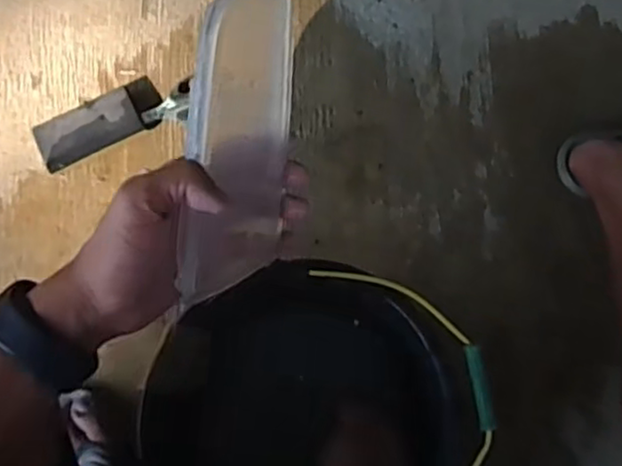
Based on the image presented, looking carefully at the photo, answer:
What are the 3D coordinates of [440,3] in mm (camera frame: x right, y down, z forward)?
(182, -323, 930)

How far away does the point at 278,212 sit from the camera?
1.498 ft

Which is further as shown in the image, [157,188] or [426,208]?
[426,208]

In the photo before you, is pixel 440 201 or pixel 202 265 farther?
pixel 440 201

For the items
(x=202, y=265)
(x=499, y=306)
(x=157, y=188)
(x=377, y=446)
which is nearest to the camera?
(x=157, y=188)

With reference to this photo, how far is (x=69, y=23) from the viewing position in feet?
3.06

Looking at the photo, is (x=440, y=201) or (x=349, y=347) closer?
(x=349, y=347)

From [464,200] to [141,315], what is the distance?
559mm

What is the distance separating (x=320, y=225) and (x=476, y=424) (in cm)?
35.0

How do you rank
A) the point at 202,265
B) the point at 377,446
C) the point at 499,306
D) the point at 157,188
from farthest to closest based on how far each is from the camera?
the point at 499,306 → the point at 377,446 → the point at 202,265 → the point at 157,188

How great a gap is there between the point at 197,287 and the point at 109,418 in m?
0.43

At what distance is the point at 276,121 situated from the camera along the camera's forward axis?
43.4cm

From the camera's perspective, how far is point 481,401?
0.61m

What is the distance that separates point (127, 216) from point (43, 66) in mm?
659

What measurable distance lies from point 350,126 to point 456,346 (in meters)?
0.36

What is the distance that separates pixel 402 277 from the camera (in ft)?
2.81

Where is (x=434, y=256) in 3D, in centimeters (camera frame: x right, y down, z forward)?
(15.7, 3.0, 85.6)

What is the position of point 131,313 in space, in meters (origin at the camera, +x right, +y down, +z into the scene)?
(-0.102, 0.046, 0.393)

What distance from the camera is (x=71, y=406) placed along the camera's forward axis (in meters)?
0.79

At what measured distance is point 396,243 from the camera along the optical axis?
0.86m

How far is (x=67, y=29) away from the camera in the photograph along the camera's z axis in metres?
0.93

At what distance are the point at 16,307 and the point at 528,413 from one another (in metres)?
0.65

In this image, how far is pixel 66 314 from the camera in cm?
38.0
